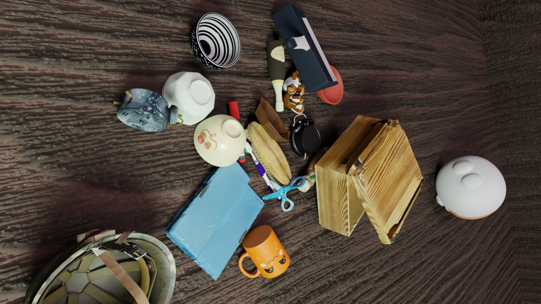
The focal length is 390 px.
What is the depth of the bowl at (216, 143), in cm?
84.4
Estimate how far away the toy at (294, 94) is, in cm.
105.0
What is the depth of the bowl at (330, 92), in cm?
118.5
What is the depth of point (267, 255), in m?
0.87
